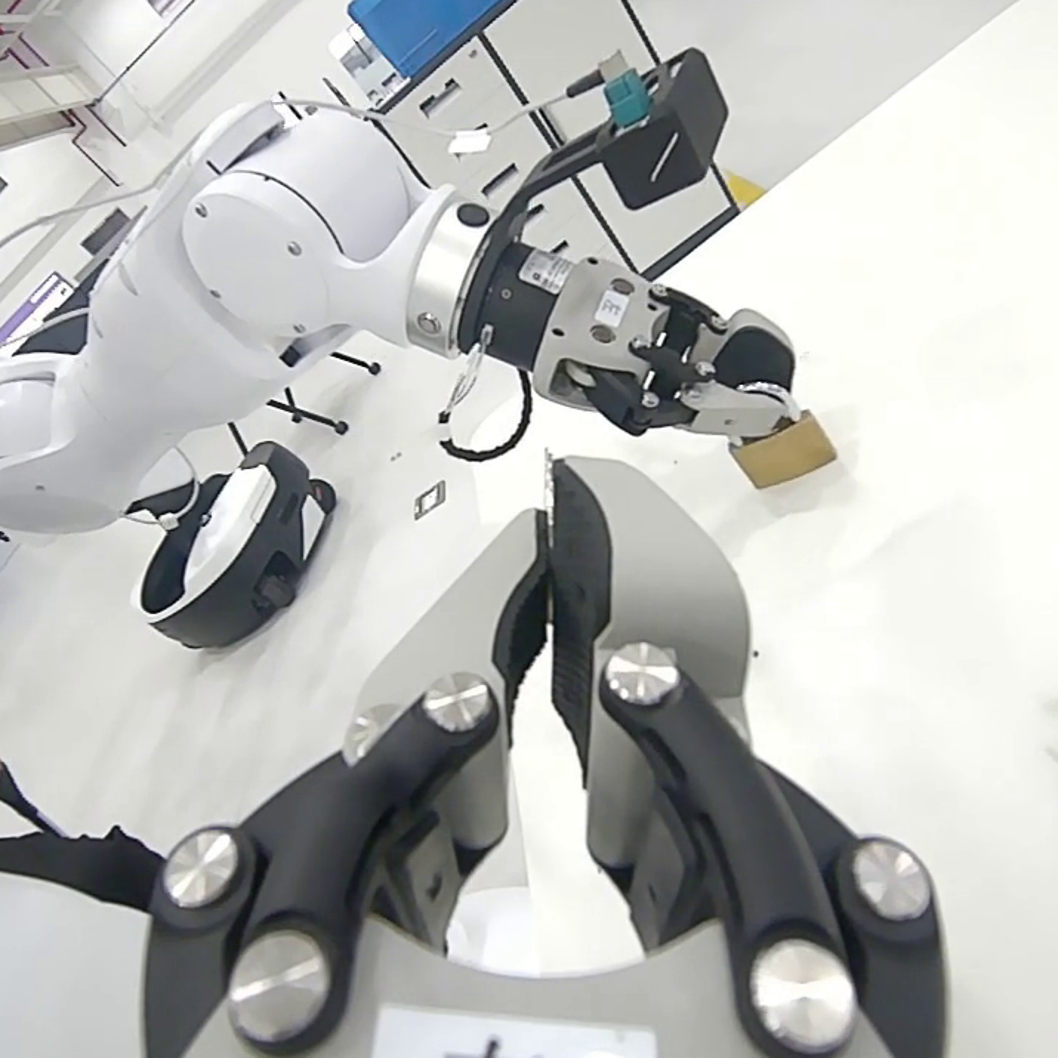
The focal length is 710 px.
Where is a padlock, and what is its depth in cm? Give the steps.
Position in the image: (784, 450)
Edges: (745, 472), (826, 433)
Span in the image = √((826 − 745)² + (472 − 433)²) = 90 px
Actual span ≈ 4.3 cm
Depth = focal length × actual span / span in the image = 710 × 4.3 / 90 = 33.9 cm
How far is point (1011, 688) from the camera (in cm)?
23.3
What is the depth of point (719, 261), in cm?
56.4
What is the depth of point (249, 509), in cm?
250.7
